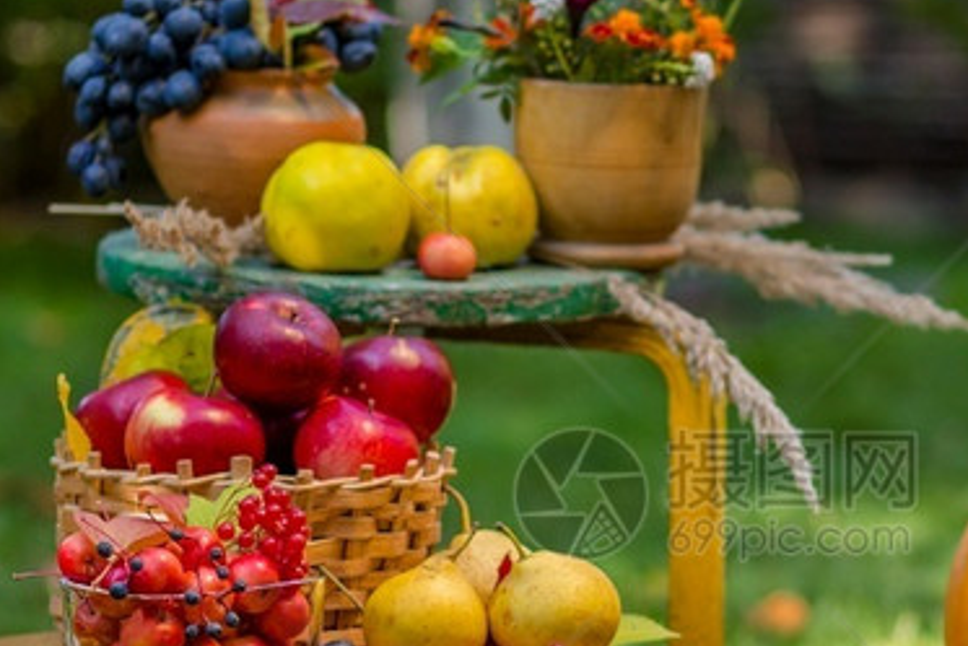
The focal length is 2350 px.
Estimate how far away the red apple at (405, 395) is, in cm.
254.7
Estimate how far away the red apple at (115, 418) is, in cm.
247.5
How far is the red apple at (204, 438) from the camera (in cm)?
238.3
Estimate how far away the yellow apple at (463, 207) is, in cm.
270.1
